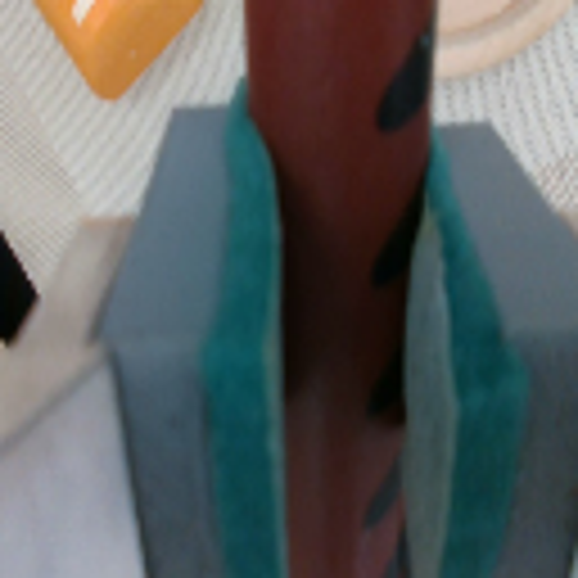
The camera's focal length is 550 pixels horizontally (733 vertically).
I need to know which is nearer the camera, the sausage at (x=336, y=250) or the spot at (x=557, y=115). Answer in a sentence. The sausage at (x=336, y=250) is the nearer one.
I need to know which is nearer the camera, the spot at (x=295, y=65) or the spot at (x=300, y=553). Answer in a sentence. The spot at (x=295, y=65) is the nearer one.
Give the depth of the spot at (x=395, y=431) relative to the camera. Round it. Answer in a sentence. The camera is 9 cm from the spot at (x=395, y=431).
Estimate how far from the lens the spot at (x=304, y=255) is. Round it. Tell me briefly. 8 cm from the camera.
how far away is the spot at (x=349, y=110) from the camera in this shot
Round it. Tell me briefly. 7 cm from the camera.
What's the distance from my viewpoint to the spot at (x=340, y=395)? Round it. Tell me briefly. Somewhere near 8 cm.
